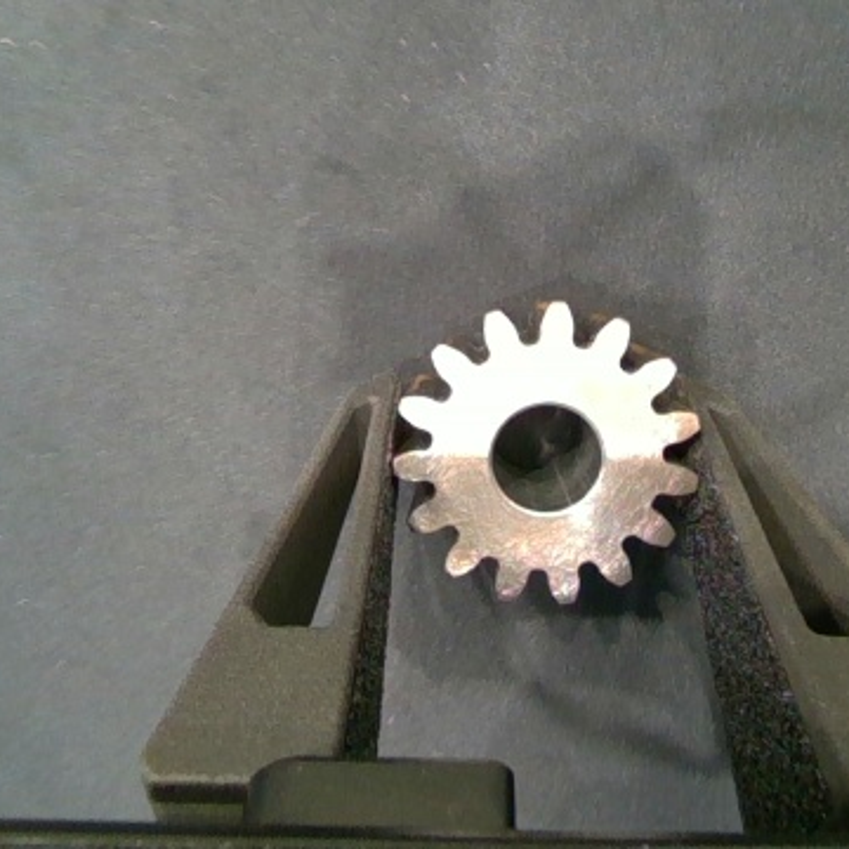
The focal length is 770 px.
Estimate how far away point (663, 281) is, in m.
0.124
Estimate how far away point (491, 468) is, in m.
0.107
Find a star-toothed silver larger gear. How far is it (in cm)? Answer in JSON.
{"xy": [545, 468], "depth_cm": 12.3}
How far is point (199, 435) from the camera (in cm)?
13.1
